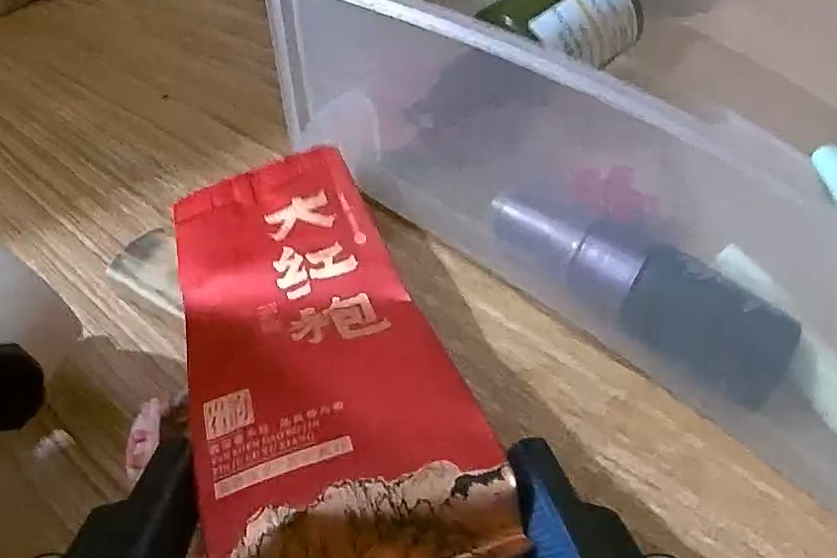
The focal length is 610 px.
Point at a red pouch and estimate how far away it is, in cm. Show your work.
Position in the image: (331, 376)
Endpoints: (189, 423), (441, 343)
Span in the image = sqrt((441 - 189)**2 + (423 - 343)**2) = 264 px
Physical span ~ 5.3 cm
Distance = focal length * physical span / span in the image = 610 * 5.3 / 264 = 12.2 cm
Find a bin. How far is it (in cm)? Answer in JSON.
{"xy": [707, 198], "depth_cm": 9.9}
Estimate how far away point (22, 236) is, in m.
0.20
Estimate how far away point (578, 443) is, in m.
0.14
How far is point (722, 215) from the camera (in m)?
0.10
